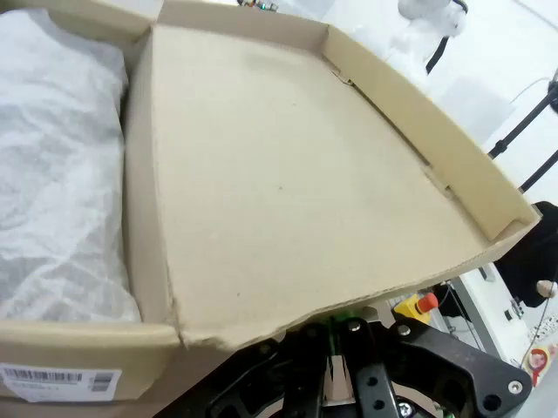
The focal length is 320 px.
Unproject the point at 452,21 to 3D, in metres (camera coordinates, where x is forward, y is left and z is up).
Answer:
(0.680, -0.484, 0.544)

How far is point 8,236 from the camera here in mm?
99

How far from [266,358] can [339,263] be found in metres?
0.069

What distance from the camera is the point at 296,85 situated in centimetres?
28.6

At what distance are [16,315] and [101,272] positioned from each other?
0.047 metres

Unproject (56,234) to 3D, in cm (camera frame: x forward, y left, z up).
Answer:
(11.7, 10.1, -0.9)

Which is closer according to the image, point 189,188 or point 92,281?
point 92,281

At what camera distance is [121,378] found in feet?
0.349

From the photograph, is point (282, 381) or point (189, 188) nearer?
point (282, 381)

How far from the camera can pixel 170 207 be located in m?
0.137

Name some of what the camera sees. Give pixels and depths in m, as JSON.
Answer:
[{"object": "lid", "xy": [288, 183], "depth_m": 0.179}]

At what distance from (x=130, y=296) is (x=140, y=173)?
6.7 centimetres

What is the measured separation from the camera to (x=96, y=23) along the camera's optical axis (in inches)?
9.84

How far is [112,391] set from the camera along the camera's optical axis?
11.8 centimetres

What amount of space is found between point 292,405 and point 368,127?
0.807 ft

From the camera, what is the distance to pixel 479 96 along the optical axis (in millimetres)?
1095

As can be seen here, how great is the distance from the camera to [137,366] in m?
0.100

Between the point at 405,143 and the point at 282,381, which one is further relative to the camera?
the point at 405,143
